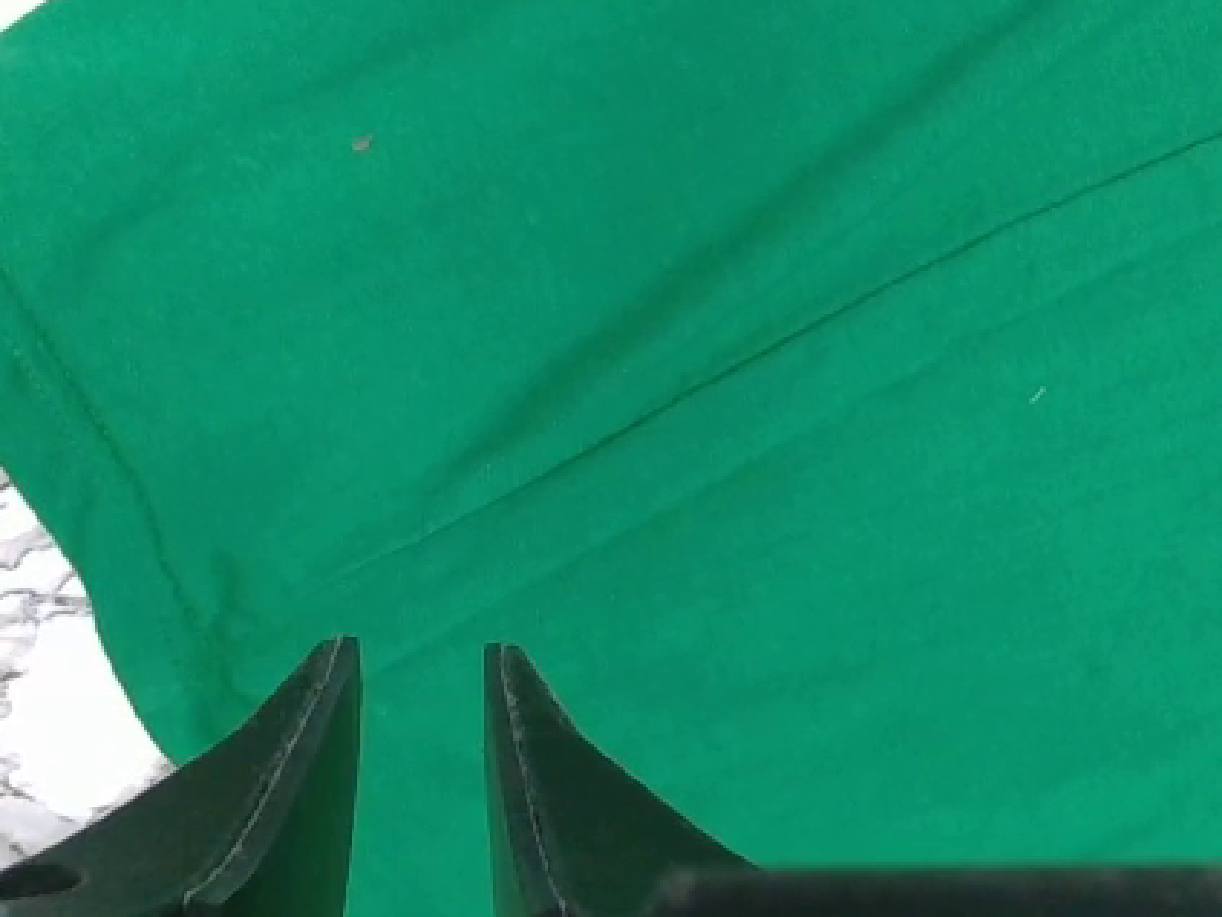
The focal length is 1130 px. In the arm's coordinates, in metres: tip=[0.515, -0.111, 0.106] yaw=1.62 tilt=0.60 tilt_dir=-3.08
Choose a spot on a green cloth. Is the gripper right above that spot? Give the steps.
Green cloth: pixel (779, 272)
Going straight down, the gripper lands at: (441, 515)
Gap right in the picture ≈ 0.063 m
Gap up in the picture ≈ 0.047 m
Picture right, in the arm's axes = (cos(yaw), sin(yaw)) = (cos(1.62), sin(1.62)) = (-0.049, 0.999)
Picture up, in the arm's axes = (-sin(yaw), cos(yaw)) = (-0.999, -0.049)
Move = gap right · picture right + gap up · picture up = 0.063 · (-0.049, 0.999) + 0.047 · (-0.999, -0.049) = (-0.050, 0.061) m
Target = tip + move = (0.515, -0.111) + (-0.050, 0.061) = (0.465, -0.050) m
Distance to move = √((-0.050)² + 0.061²) = 0.079 m
Lined up (within 0.02 m)? 0.079 ≥ 0.02, so no
